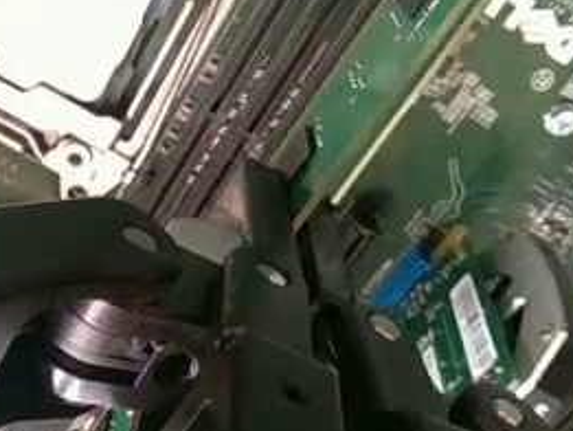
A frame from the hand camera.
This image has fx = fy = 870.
### Depth estimate for pixel (506, 188), please. Report lengths in mm. Number only.
228

### Distance from pixel (194, 286) to pixel (34, 381) (mm)? Number only.
30

### How far away does pixel (194, 286) sit from the point where this was shot (mm)? Number only.
128

### What depth does the camera see pixel (167, 34) at (mm)? Number only.
207

### the camera and pixel (510, 346) more than 400 millimetres apart? True or false?
False.

### From the camera, how far is pixel (71, 330) (mm)? Number only.
110

### Please estimate how far pixel (510, 346) lies from pixel (167, 34). Report lengths in mm. Number only.
105

### How far into the scene is pixel (110, 71), counting from the camera (mm)? Number only.
208

